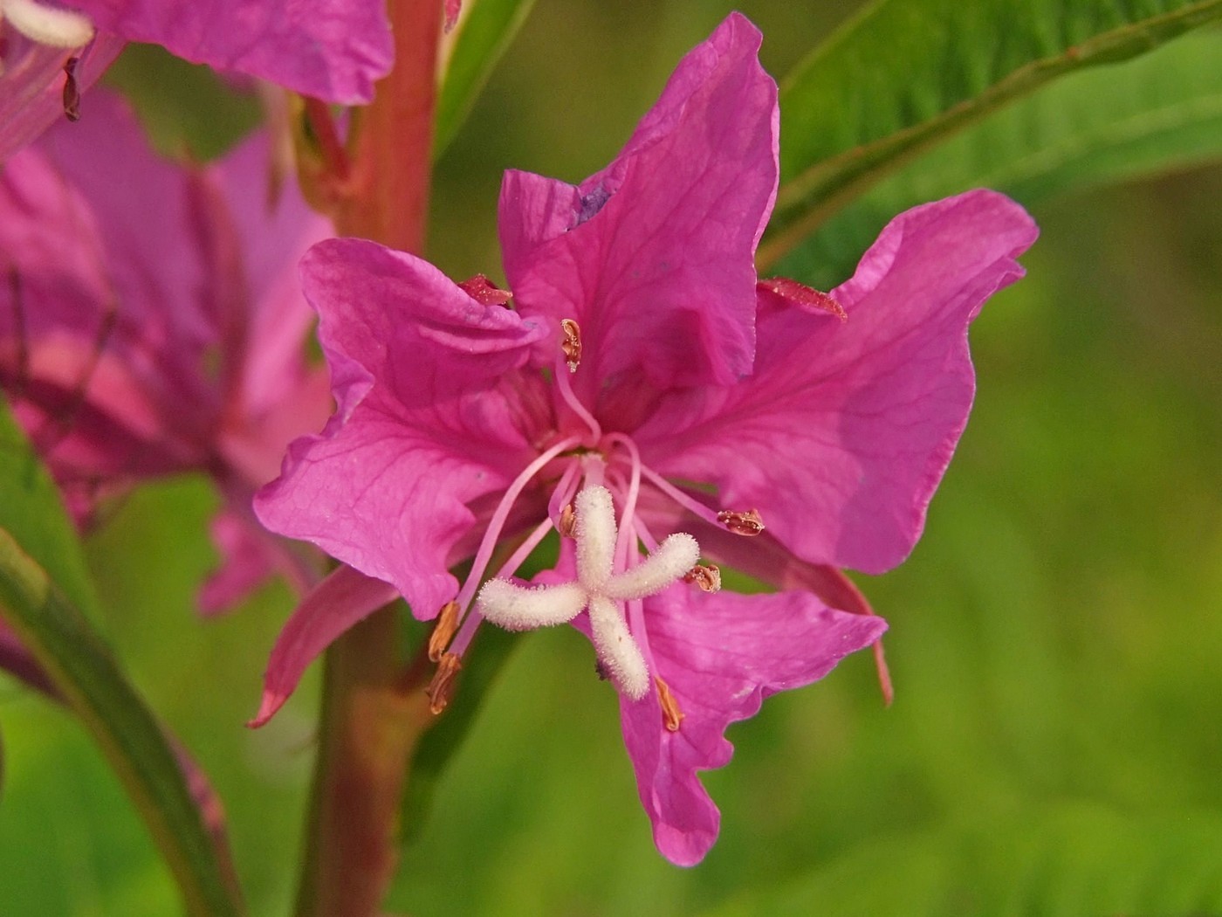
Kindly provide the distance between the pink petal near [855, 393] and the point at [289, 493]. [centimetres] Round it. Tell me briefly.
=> My estimate is 2 cm.
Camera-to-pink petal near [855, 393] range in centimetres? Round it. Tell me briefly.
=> Somewhere near 8 cm.
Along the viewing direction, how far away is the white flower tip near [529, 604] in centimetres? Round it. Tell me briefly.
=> Maybe 7 cm.
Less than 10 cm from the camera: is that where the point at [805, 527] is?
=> Yes.
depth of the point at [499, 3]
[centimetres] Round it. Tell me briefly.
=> It's about 9 cm away.
